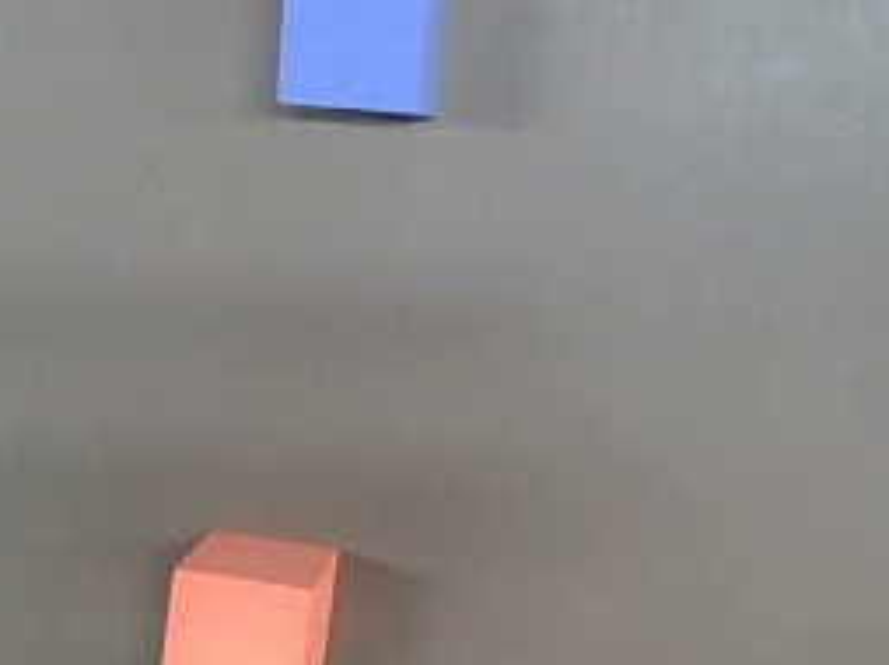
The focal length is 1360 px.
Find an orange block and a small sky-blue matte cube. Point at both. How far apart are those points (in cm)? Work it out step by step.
Orange block: at (253, 600), depth ≈ 59.2 cm
Small sky-blue matte cube: at (362, 29), depth ≈ 56.1 cm
Gap in the image plane ≈ 24.9 cm
Depth gap = 59.2 - 56.1 = 3.1 cm
Total distance = √(gap in the image plane² + depth gap²) = √(24.9² + 3.1²) = 25.1 cm
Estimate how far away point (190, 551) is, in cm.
65.3
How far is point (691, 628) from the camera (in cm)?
65.4
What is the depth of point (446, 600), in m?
0.654
